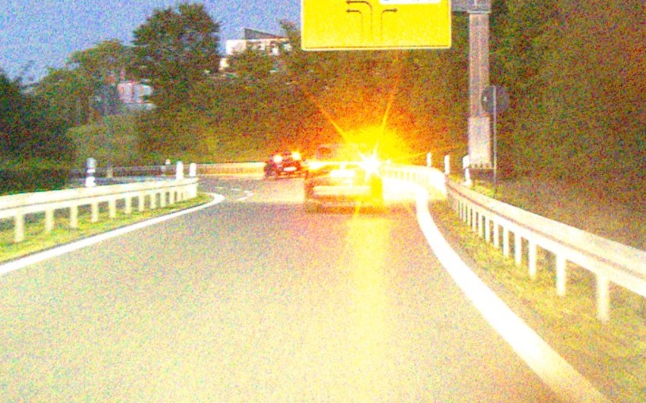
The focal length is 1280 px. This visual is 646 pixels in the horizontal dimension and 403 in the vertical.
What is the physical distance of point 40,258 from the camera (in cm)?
1711

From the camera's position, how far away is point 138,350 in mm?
9366

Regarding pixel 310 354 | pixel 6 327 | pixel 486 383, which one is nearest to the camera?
pixel 486 383

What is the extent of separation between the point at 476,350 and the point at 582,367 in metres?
0.91

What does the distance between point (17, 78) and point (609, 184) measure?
1806 centimetres

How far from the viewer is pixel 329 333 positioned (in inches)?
406

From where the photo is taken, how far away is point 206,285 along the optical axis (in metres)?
13.8

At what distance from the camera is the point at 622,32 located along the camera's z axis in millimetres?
30715

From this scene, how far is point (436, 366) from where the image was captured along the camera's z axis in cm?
880

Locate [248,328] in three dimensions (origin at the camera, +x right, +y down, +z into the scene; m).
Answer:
(-0.61, 0.99, 10.55)

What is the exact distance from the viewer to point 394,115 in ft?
248

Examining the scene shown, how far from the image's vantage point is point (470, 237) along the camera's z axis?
69.9 feet

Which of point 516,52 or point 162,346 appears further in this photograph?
point 516,52

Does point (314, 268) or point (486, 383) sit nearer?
point (486, 383)

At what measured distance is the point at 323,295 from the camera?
12926mm

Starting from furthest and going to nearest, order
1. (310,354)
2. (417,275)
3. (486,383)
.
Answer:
(417,275) → (310,354) → (486,383)

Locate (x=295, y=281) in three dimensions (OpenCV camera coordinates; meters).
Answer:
(-0.31, 0.84, 14.12)

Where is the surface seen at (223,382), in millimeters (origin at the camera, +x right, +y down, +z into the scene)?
(-628, 1095, 8139)

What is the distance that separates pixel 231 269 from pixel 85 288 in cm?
258

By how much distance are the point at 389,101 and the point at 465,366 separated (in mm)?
67566

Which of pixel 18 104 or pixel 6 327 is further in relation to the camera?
pixel 18 104

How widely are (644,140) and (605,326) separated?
68.5 feet

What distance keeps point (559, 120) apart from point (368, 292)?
103 ft
